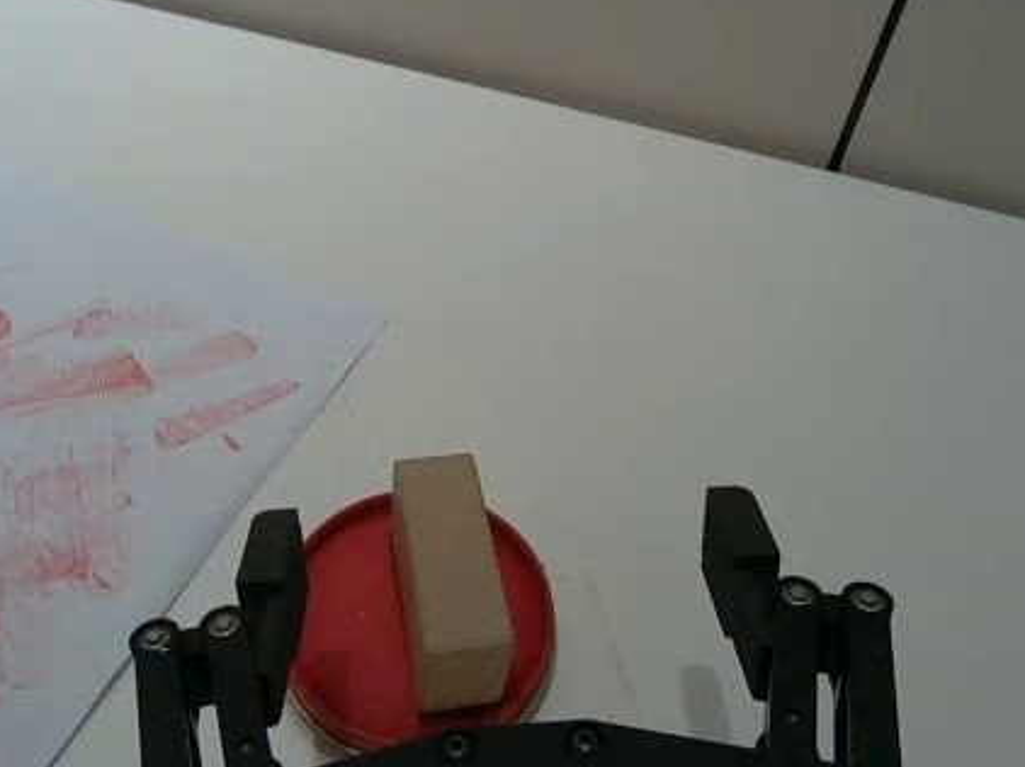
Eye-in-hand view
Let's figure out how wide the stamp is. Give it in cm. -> 1.8 centimetres
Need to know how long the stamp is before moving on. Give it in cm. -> 5.0 centimetres
